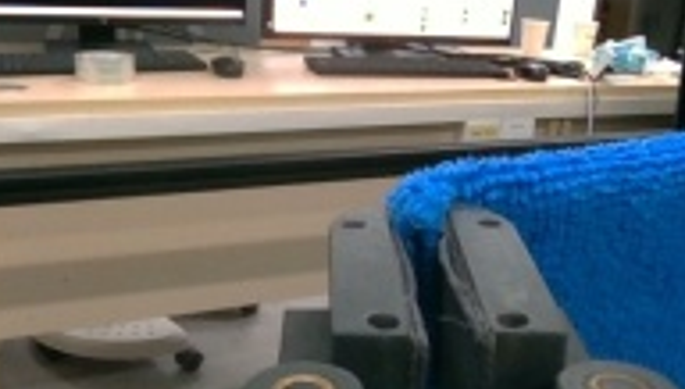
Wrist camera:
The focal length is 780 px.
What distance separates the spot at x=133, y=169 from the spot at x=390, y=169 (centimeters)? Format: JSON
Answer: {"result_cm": 37.0}
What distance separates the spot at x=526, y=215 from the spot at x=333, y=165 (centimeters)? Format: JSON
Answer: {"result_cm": 98.8}
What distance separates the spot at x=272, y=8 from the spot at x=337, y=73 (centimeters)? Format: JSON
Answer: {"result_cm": 23.5}
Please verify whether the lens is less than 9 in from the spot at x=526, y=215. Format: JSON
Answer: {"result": true}
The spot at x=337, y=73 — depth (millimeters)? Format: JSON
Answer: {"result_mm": 1600}
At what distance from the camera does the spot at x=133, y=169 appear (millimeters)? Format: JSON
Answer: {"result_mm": 987}
